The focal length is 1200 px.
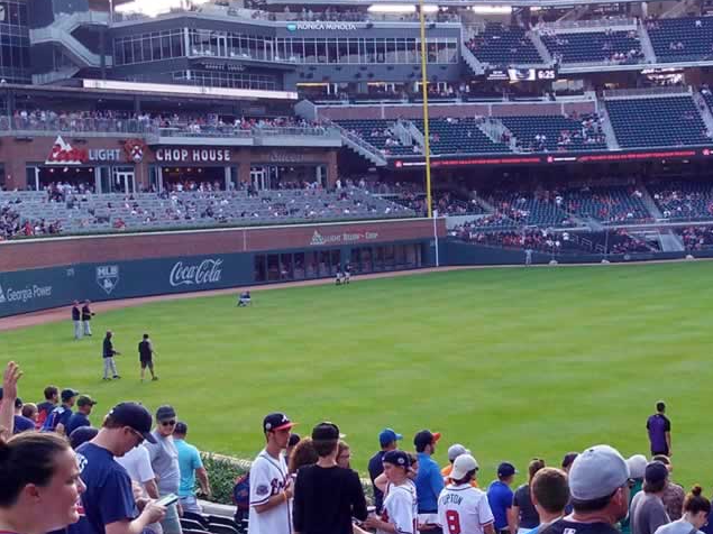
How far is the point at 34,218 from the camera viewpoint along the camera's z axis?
53.4m

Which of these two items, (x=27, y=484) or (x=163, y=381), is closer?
(x=27, y=484)

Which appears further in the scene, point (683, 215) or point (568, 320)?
point (683, 215)

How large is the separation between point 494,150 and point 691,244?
14089 millimetres

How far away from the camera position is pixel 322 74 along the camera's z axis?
259 ft

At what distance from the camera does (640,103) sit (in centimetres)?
7528

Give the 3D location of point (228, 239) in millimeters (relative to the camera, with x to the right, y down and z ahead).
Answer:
(-5954, -1276, 56317)

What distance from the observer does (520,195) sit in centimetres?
7626

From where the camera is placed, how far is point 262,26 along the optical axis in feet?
247

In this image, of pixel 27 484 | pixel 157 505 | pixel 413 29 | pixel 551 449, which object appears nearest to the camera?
pixel 27 484

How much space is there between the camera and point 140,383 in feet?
91.5

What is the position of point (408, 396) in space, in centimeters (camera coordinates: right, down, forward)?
(107, 267, 2455)

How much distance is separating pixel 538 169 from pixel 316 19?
1749 cm

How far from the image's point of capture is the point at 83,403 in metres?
16.1

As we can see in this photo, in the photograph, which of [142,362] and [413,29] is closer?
[142,362]

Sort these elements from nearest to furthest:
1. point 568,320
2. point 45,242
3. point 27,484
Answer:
point 27,484
point 568,320
point 45,242

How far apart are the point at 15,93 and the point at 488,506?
202 feet

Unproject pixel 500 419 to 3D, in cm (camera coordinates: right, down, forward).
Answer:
(265, 280, 2188)

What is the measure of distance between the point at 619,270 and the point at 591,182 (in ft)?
70.0

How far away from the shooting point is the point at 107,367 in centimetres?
2859

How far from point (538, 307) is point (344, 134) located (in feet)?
120

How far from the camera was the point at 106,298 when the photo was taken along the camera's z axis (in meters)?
50.6

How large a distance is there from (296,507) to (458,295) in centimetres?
3821
